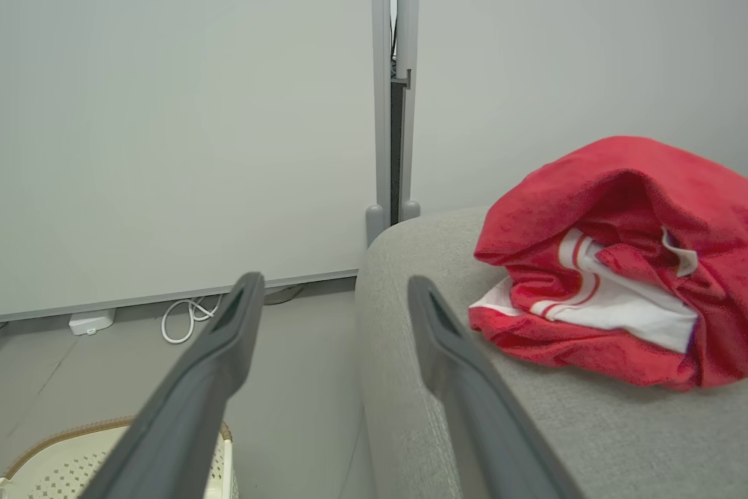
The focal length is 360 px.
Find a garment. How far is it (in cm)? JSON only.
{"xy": [658, 256], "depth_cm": 21.1}
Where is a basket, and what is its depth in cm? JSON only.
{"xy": [47, 476], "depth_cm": 46.5}
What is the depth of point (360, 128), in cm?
69.3
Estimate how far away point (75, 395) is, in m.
0.719
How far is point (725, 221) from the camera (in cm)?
18.6
